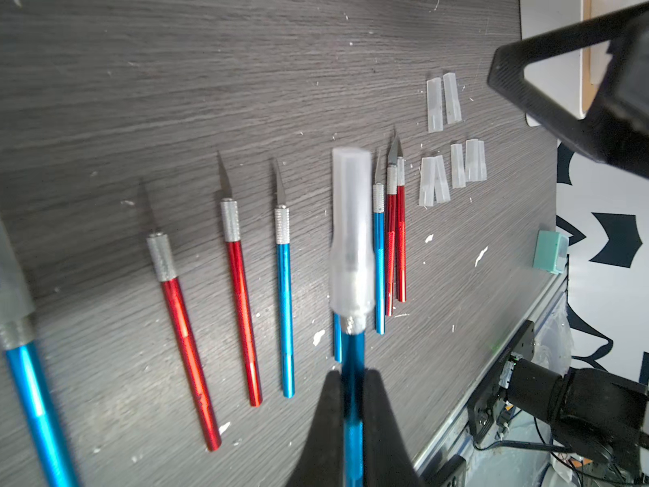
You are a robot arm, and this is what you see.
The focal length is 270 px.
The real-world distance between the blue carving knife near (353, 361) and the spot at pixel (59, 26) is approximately 15.0 cm.
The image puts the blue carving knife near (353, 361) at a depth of 6.9 cm.
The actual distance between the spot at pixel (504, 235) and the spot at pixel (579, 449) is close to 24.3 cm.
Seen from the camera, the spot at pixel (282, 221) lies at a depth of 16.0 cm.
